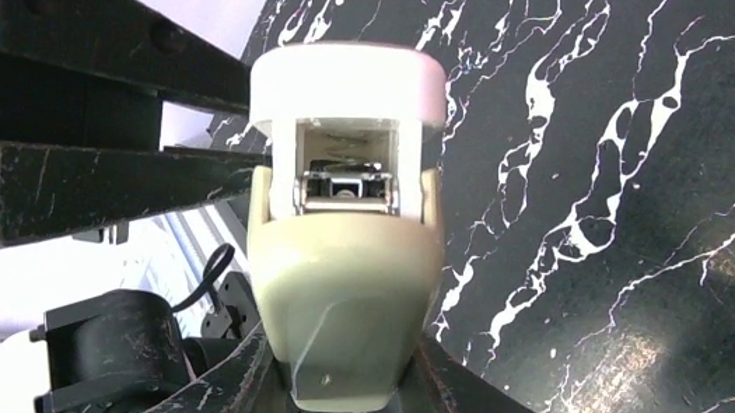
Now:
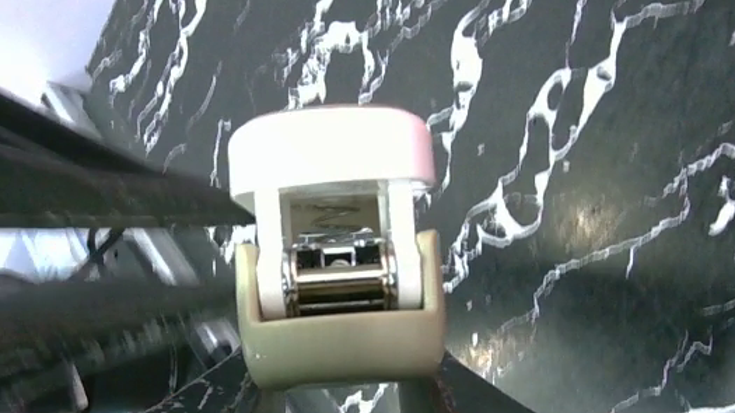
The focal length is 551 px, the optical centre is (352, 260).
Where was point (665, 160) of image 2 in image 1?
[734, 176]
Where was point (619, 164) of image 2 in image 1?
[688, 183]
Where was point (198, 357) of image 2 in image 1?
hidden
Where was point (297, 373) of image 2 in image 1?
moved
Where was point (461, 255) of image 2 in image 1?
[538, 276]
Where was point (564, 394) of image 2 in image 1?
[643, 405]
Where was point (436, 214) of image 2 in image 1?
[513, 237]
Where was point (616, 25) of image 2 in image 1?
[680, 58]
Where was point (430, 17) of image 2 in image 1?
[506, 65]
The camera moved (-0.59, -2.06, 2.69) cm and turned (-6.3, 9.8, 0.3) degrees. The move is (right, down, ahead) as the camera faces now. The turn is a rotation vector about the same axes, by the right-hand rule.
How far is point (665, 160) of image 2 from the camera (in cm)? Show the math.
Same point in image 1: (734, 176)
Lens distortion: small
With the camera's turn undone = (734, 176) rotated by (6.3, -9.8, -0.3) degrees = (614, 122)
Shift in x = 614 − 665 = -51 px
Pixels from centre = 614 − 352 = 262 px
Depth = (focal length × move right − pixels from centre × move ahead) / shift = (551 × (-0.59) − 262 × 2.69) / (-51) = (-325.09 − 704.78) / (-51) = -1029.87 / (-51) = 20.2 cm
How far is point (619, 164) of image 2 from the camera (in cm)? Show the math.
Same point in image 1: (688, 183)
Lens distortion: small
With the camera's turn undone = (688, 183) rotated by (6.3, -9.8, -0.3) degrees = (575, 128)
Shift in x = 575 − 619 = -44 px
Pixels from centre = 575 − 352 = 223 px
Depth = (focal length × move right − pixels from centre × move ahead) / shift = (551 × (-0.59) − 223 × 2.69) / (-44) = (-325.09 − 599.87) / (-44) = -924.96 / (-44) = 21.0 cm
